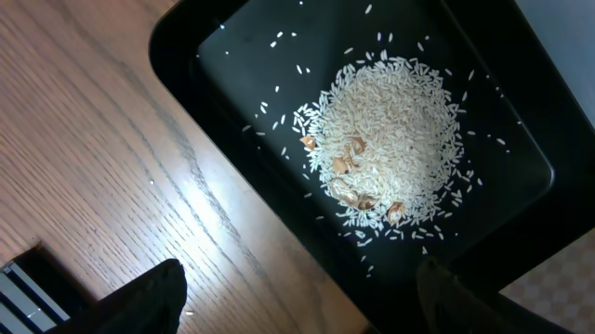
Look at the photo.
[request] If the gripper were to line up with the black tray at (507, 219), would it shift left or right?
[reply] right
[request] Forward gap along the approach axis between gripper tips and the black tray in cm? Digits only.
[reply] 12.3
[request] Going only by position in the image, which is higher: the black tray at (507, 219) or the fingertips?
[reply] the black tray at (507, 219)
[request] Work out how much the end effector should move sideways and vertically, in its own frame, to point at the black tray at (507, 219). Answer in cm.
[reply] right: 16.3, down: 6.8
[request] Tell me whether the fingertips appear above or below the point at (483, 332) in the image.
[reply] above
